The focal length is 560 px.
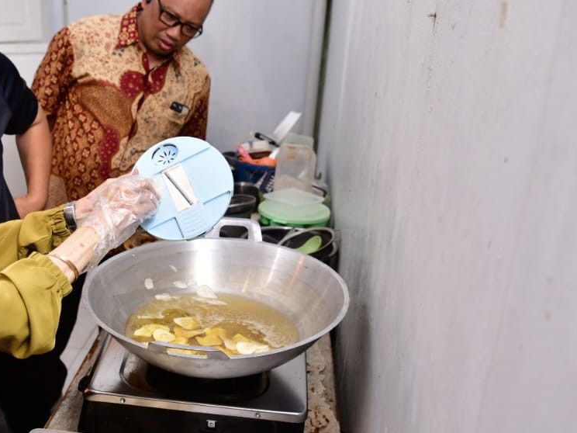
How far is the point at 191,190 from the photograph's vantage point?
52.5 inches

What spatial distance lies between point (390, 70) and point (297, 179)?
1.17 metres

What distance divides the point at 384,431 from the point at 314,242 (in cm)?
86

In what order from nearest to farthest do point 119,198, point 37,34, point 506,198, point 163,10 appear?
point 506,198 < point 119,198 < point 163,10 < point 37,34

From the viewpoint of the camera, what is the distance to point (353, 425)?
1303 mm

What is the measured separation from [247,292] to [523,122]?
3.11ft

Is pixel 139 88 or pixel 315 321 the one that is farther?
pixel 139 88

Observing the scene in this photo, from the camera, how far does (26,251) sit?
4.22 feet

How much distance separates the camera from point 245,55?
3331 millimetres

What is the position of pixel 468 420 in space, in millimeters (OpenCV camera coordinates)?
(174, 199, 596)

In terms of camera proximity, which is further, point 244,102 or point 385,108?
point 244,102

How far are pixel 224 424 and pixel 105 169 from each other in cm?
147

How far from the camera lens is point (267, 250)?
4.49 ft

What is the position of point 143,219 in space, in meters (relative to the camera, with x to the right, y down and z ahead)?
(-0.34, 0.01, 1.28)

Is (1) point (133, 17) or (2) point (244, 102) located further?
(2) point (244, 102)

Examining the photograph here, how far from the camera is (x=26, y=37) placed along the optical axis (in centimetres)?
315

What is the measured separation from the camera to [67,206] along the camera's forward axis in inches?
51.0

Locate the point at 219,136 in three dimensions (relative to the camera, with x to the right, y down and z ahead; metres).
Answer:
(-0.44, -0.51, 3.53)

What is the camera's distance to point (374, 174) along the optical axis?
1.29 meters

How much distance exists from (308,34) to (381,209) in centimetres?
236

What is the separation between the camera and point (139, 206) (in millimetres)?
1238

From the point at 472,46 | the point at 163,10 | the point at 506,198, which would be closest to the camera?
the point at 506,198

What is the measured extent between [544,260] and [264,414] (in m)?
0.70
